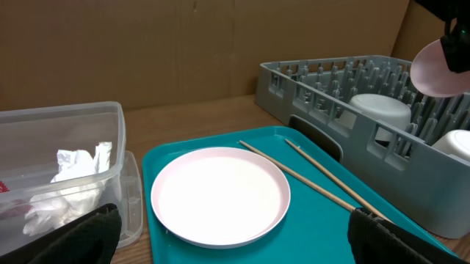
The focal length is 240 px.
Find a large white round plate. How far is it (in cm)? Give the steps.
Location: (221, 193)
Edges: (151, 198), (289, 198)
Apparent span = 289 − 151 = 138 px
Real span ≈ 18.0 cm
Distance from the camera = focal length × real span ÷ apparent span = 240 × 18.0 ÷ 138 = 31.3 cm
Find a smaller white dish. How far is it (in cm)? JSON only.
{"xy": [452, 144], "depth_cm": 28.8}
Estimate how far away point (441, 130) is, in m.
0.46
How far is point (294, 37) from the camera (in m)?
0.68
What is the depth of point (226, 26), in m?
0.58
